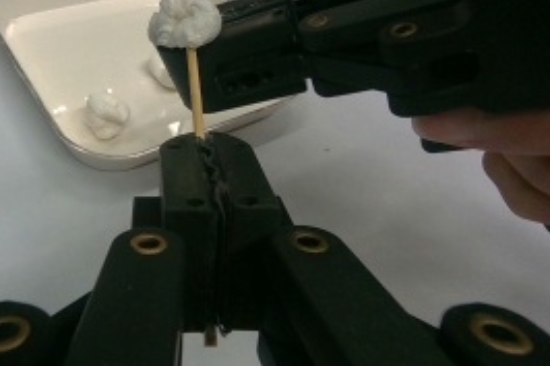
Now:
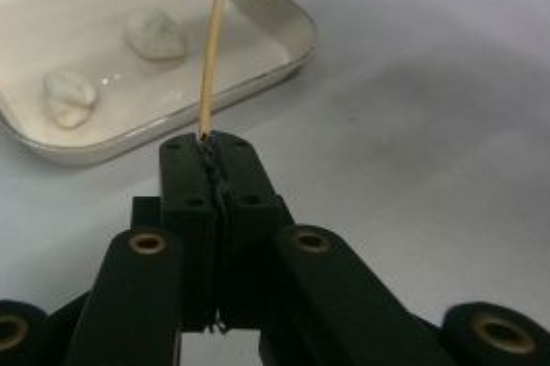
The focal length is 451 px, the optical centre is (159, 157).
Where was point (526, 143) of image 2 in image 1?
[459, 178]
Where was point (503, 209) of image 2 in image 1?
[436, 228]
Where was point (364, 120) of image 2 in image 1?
[337, 151]
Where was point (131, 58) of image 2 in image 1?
[153, 86]
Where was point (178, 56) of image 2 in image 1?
hidden
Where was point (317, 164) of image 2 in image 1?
[298, 183]
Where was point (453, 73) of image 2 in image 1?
[409, 118]
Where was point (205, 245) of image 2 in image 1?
on the gripper
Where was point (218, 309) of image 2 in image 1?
on the gripper
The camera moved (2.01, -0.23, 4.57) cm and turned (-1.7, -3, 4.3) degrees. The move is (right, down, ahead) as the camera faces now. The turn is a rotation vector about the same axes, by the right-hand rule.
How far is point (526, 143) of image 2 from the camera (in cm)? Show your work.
Same point in image 1: (459, 178)
Lens distortion: small
Without the rotation = (459, 178) rotated by (1.7, 3, -4.3) degrees = (495, 141)
Disparity in x = 495 - 526 = -31 px
Pixels from centre = 495 - 159 = 336 px
Depth = (focal length * move right - pixels from centre * move ahead) / disparity = (451 * 2.01 - 336 * 4.57) / (-31) = (906.51 - 1535.52) / (-31) = -629.01 / (-31) = 20.3 cm
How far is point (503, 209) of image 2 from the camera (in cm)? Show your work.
Same point in image 1: (436, 228)
Lens distortion: small
Without the rotation = (436, 228) rotated by (1.7, 3, -4.3) degrees = (473, 194)
Disparity in x = 473 - 503 = -30 px
Pixels from centre = 473 - 159 = 314 px
Depth = (focal length * move right - pixels from centre * move ahead) / disparity = (451 * 2.01 - 314 * 4.57) / (-30) = (906.51 - 1434.98) / (-30) = -528.47 / (-30) = 17.6 cm
